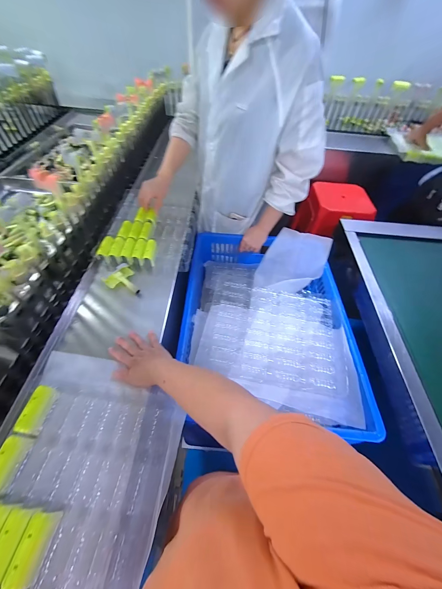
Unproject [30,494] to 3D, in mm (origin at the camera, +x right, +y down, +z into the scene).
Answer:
(-290, 304, 358)

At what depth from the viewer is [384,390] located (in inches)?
30.60

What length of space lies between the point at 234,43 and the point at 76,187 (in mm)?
540

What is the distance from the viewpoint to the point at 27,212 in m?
0.802

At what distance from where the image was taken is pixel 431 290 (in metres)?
0.836

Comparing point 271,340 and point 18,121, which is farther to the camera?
point 18,121

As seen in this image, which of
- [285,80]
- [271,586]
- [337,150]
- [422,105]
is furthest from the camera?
[337,150]

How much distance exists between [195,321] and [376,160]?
1637 mm

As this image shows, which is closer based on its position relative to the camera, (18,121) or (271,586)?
(271,586)

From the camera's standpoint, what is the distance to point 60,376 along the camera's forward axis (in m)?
0.486

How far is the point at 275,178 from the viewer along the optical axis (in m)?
0.738

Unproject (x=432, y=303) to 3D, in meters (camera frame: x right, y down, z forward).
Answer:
(0.743, 0.031, 0.826)

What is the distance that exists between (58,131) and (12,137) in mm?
222

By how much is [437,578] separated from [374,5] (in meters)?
2.316

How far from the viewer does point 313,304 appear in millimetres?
684

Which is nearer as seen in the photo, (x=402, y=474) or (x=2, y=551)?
(x=2, y=551)

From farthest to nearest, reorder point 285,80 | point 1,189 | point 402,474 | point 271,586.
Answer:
point 1,189 > point 402,474 > point 285,80 > point 271,586

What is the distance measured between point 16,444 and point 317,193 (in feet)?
4.826

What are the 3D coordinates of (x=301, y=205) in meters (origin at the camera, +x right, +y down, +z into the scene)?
(0.488, -0.534, 1.417)

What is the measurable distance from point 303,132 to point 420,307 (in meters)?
0.720

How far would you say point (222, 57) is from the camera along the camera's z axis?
1.991 ft

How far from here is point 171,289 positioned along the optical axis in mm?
653

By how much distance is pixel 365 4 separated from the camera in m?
1.362
